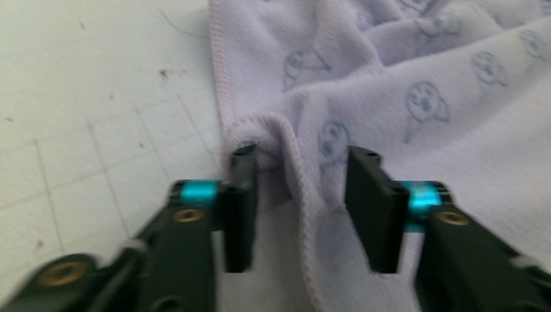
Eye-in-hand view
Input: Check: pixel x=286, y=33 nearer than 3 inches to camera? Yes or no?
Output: no
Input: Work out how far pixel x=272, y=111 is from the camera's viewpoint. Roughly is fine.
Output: 4 inches
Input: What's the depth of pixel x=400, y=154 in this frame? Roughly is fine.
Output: 5 inches
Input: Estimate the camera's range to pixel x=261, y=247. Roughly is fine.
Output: 4 inches
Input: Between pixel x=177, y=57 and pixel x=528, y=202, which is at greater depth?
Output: pixel x=177, y=57
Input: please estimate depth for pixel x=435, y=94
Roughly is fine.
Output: 5 inches
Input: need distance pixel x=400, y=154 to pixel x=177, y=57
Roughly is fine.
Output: 5 inches
